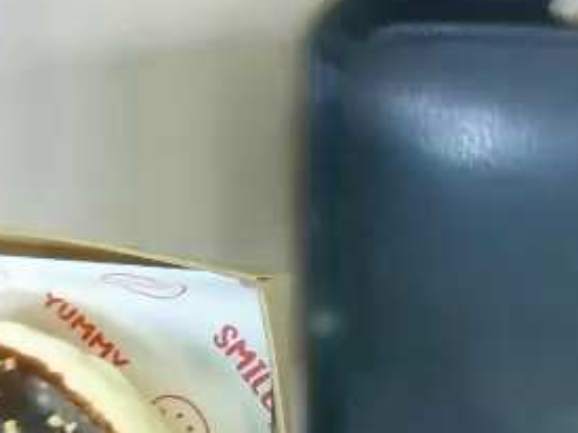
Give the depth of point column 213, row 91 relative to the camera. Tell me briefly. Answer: Looks like 315 millimeters.
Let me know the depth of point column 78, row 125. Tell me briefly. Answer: Maybe 321 millimeters.
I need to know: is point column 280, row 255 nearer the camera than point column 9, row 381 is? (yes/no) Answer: no
